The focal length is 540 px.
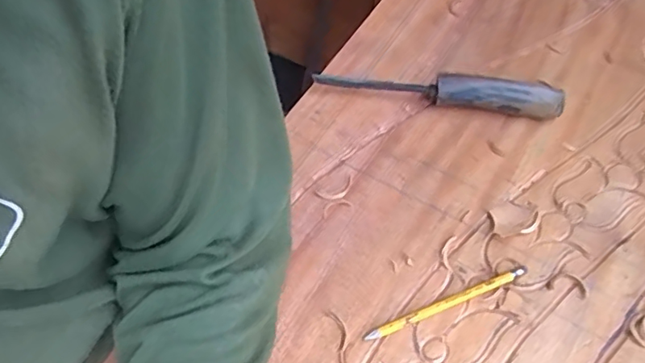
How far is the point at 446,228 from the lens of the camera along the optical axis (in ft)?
1.544

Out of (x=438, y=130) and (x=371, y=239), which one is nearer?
(x=371, y=239)

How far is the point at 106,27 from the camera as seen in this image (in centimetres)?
19.7

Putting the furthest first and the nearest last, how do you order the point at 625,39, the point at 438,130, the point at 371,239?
the point at 625,39, the point at 438,130, the point at 371,239

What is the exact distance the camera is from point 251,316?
341 millimetres

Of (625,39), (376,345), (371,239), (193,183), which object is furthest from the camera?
(625,39)

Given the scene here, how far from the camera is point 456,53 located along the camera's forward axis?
0.576m

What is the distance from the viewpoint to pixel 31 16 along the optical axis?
0.183 meters

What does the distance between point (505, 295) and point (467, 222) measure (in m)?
0.072

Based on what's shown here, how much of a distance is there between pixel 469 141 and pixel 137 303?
0.340 meters

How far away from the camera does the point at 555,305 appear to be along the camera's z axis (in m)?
0.432

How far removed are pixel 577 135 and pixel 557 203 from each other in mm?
88

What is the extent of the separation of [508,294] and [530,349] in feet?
0.147

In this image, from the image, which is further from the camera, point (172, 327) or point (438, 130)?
point (438, 130)

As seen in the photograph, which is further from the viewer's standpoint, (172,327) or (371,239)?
(371,239)

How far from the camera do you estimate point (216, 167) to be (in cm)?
29.7

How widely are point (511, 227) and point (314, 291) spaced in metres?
0.179

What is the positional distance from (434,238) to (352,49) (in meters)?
0.244

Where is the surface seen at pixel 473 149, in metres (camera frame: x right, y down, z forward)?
(0.146, -0.031, 0.518)

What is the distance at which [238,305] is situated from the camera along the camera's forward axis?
335mm

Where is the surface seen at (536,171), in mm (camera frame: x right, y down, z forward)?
(201, -9, 503)

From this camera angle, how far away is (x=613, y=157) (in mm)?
512

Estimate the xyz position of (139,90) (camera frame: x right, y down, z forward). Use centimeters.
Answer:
(-7.9, -3.9, 23.0)
